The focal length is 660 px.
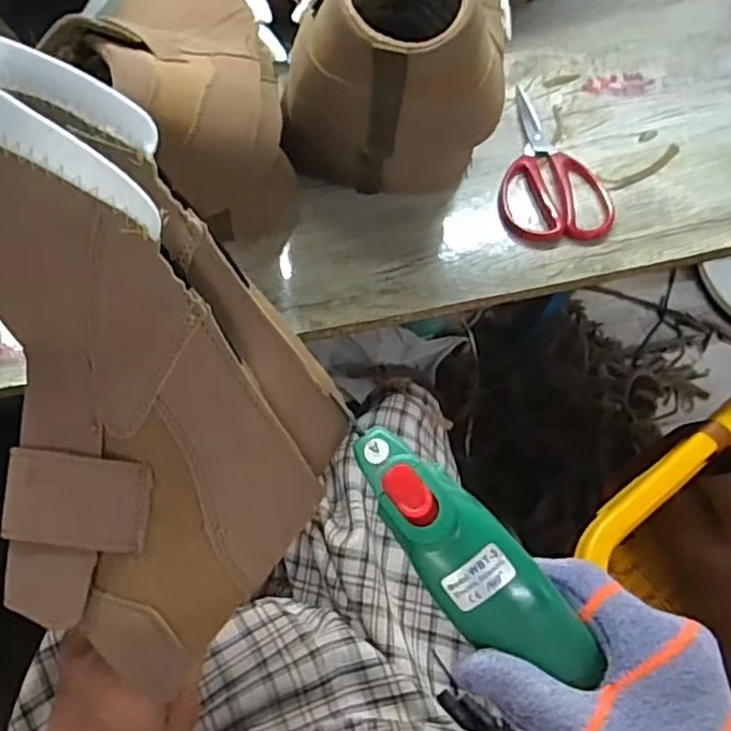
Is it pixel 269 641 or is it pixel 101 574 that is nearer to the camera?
pixel 101 574

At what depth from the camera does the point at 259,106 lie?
1.586 feet

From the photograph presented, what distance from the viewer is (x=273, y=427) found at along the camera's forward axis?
259 mm

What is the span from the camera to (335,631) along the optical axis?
434mm

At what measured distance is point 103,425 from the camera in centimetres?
26.3

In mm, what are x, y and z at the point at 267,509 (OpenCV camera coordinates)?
(-40, 58, 264)

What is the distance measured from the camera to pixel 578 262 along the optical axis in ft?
2.011

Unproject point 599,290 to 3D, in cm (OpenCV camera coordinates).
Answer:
(42.4, -13.6, 126.9)

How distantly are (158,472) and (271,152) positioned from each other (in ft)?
1.033

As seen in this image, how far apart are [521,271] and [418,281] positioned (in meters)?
0.093

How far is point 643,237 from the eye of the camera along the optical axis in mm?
627

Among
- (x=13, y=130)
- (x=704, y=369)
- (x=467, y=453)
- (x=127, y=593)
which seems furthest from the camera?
(x=704, y=369)

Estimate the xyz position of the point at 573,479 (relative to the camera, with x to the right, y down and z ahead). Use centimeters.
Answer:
(29.7, 16.5, 98.8)

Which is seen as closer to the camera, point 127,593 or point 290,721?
point 127,593

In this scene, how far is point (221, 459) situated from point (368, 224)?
0.400 metres

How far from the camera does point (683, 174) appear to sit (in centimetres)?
67.8

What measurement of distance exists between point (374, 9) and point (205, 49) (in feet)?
0.411

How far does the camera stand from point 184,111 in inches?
16.65

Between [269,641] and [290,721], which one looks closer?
[290,721]

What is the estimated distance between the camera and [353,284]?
576 millimetres

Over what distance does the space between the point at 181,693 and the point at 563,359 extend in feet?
3.121

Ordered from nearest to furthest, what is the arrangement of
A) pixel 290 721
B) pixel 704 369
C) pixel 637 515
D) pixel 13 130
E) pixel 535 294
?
pixel 13 130
pixel 290 721
pixel 535 294
pixel 637 515
pixel 704 369

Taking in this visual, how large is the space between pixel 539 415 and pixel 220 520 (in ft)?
2.776
